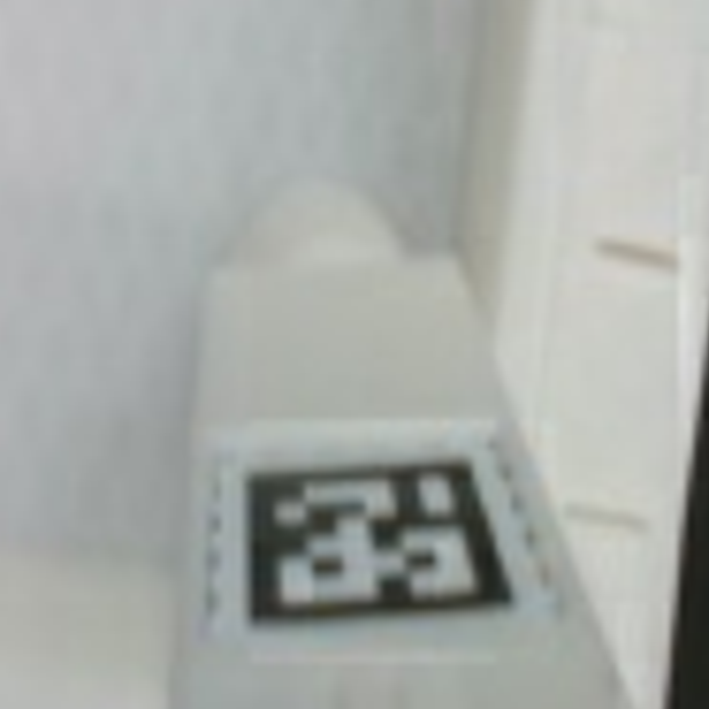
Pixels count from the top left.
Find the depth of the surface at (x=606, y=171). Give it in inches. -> 6.0 inches.
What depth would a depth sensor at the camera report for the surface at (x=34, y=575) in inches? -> 6.8 inches.
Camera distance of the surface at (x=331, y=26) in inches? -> 6.8 inches.
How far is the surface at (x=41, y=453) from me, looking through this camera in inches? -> 6.9 inches.
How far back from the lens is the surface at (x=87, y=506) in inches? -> 7.0 inches.
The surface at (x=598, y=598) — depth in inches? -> 6.4 inches.
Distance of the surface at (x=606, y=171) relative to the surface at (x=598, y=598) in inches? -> 1.3 inches.
